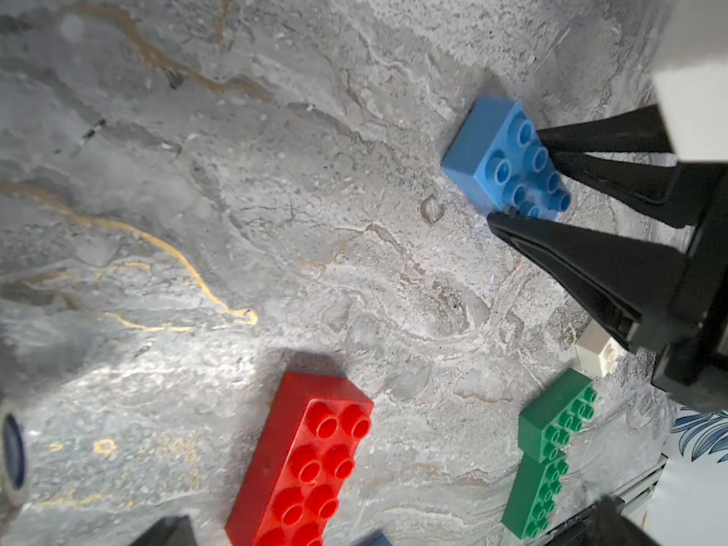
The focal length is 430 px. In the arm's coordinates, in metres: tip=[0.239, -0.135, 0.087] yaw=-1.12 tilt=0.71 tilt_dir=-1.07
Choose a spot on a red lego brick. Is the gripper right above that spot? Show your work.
Red lego brick: at (317, 425)
Spot straight below the gripper: (250, 379)
Gap right in the picture ~ 0.012 m
Gap up in the picture ~ -0.011 m
Picture right, in the arm's axes = (cos(yaw), sin(yaw)) = (cos(-1.12), sin(-1.12)) = (0.436, -0.900)
Picture up, in the arm's axes = (-sin(yaw), cos(yaw)) = (0.900, 0.436)
Move = gap right * picture right + gap up * picture up = 0.012 * (0.436, -0.900) + (-0.011) * (0.900, 0.436) = (-0.005, -0.016) m
New position = tip + move = (0.239, -0.135) + (-0.005, -0.016) = (0.234, -0.151) m
Distance to move = sqrt((-0.005)**2 + (-0.016)**2) = 0.017 m
Lined up (within 0.02 m)? 0.017 < 0.02, so yes
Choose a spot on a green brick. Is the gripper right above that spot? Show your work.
Green brick: at (556, 414)
Spot straight below the gripper: (250, 379)
Gap right in the picture ~ 0.191 m
Gap up in the picture ~ -0.105 m
Picture right, in the arm's axes = (cos(yaw), sin(yaw)) = (cos(-1.12), sin(-1.12)) = (0.436, -0.900)
Picture up, in the arm's axes = (-sin(yaw), cos(yaw)) = (0.900, 0.436)
Move = gap right * picture right + gap up * picture up = 0.191 * (0.436, -0.900) + (-0.105) * (0.900, 0.436) = (-0.011, -0.218) m
New position = tip + move = (0.239, -0.135) + (-0.011, -0.218) = (0.228, -0.353) m
Distance to move = sqrt((-0.011)**2 + (-0.218)**2) = 0.218 m
Lined up (within 0.02 m)? 0.218 >= 0.02, so no
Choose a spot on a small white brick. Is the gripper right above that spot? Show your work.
Small white brick: at (599, 353)
Spot straight below the gripper: (250, 379)
Gap right in the picture ~ 0.235 m
Gap up in the picture ~ -0.076 m, ignoring height (the point only appears above the landing spot because of the viewpoint)
Picture right, in the arm's axes = (cos(yaw), sin(yaw)) = (cos(-1.12), sin(-1.12)) = (0.436, -0.900)
Picture up, in the arm's axes = (-sin(yaw), cos(yaw)) = (0.900, 0.436)
Move = gap right * picture right + gap up * picture up = 0.235 * (0.436, -0.900) + (-0.076) * (0.900, 0.436) = (0.034, -0.245) m
New position = tip + move = (0.239, -0.135) + (0.034, -0.245) = (0.273, -0.380) m
Distance to move = sqrt(0.034**2 + (-0.245)**2) = 0.247 m
Lined up (within 0.02 m)? 0.247 >= 0.02, so no
